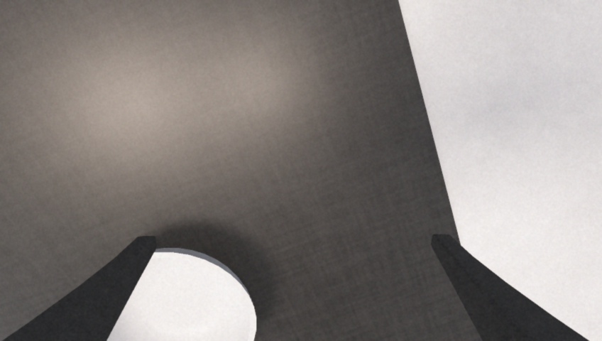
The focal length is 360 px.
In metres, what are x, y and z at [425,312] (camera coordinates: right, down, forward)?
(0.076, 0.087, 0.217)

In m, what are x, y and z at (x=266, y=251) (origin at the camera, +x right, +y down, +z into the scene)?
(-0.019, 0.045, 0.195)

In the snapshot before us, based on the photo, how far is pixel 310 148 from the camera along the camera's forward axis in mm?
176

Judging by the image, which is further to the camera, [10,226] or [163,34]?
[10,226]

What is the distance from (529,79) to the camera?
0.172 m

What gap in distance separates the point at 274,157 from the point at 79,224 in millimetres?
106

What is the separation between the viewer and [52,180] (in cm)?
17.4

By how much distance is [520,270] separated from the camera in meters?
0.212

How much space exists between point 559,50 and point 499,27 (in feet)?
0.109

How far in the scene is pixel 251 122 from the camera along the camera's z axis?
6.67 inches

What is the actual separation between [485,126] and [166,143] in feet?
0.517

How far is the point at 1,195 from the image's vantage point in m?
0.175

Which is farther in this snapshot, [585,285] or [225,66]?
[585,285]

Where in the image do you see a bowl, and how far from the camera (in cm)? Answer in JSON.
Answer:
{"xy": [187, 302], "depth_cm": 19.9}

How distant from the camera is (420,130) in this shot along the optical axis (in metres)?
0.176

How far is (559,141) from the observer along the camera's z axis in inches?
7.24

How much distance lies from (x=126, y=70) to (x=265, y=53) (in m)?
0.062

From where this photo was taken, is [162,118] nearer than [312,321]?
Yes
